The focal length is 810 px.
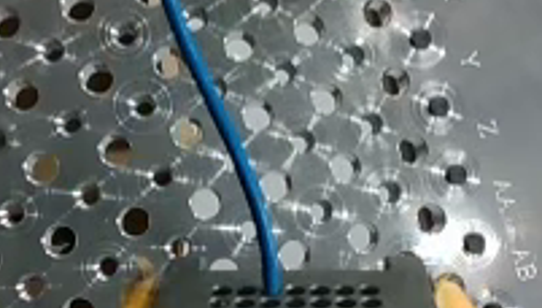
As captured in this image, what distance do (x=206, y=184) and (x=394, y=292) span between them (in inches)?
4.48

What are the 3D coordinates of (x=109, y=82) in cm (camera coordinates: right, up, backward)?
(-4.4, 1.9, -22.4)

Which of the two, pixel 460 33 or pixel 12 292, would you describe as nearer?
pixel 12 292

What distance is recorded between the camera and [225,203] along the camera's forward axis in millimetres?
222

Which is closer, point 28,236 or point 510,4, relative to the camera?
point 28,236

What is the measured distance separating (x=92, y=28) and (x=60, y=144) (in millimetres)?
33

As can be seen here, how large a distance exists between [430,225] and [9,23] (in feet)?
0.421

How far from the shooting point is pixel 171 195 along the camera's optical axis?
0.724 ft

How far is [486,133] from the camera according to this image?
0.231 m

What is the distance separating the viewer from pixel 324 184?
22.5 centimetres

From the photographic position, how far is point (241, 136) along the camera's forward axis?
0.224 metres

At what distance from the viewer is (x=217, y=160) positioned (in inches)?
8.77

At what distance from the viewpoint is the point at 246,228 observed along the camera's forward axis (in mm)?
222

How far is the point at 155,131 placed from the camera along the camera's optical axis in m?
0.222

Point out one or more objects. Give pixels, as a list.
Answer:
- cable [228, 131]

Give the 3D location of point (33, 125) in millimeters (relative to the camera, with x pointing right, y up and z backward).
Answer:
(-63, 7, -219)

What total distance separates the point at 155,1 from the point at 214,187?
54 millimetres
